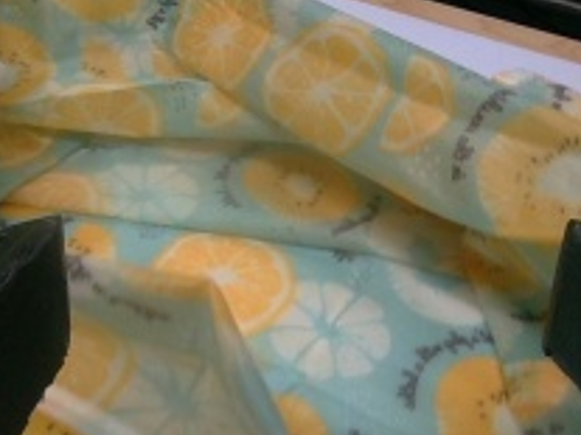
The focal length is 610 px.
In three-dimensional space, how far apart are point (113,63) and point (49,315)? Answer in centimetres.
They're about 19.9 centimetres apart.
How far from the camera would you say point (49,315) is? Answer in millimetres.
That's 84 millimetres.
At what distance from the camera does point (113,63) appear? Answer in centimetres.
26.1 centimetres from the camera.
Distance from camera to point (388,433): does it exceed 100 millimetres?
yes
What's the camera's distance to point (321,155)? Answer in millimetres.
About 263 millimetres.
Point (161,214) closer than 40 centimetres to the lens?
yes
